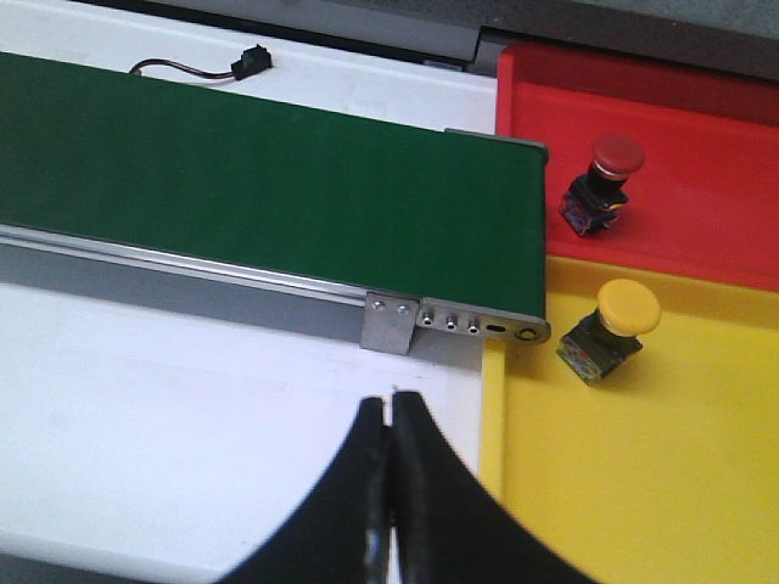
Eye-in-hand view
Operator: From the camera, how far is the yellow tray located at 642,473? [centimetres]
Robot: 38 centimeters
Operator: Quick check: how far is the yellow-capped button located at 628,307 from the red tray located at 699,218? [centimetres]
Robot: 20 centimeters
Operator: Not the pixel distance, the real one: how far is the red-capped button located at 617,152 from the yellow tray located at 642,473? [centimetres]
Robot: 22 centimeters
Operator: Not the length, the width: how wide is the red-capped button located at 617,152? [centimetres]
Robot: 4 centimeters
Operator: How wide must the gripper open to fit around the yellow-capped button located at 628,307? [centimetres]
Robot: 4 centimeters
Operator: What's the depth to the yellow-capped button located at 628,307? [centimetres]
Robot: 36 centimeters
